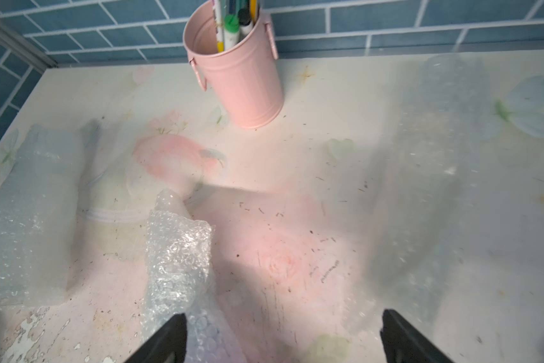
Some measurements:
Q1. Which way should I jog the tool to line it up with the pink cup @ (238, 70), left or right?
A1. Pretty sure it's left.

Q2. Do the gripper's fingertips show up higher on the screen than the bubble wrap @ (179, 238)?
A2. No.

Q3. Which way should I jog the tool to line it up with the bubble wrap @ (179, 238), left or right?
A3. Pretty sure it's left.

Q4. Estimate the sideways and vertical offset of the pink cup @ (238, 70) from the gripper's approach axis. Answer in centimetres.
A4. The sideways and vertical offset from the gripper's axis to the pink cup @ (238, 70) is 4.7 centimetres to the left and 9.9 centimetres up.

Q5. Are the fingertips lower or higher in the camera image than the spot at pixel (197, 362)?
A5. The fingertips are higher in the camera image.

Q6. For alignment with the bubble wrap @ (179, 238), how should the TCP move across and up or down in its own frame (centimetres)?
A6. You'd move 10.3 centimetres to the left and 4.5 centimetres down.

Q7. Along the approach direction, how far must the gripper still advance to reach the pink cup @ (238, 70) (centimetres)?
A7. About 21.5 centimetres along the axis.

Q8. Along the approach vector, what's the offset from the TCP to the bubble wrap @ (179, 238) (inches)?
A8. Looks like 4.6 inches.

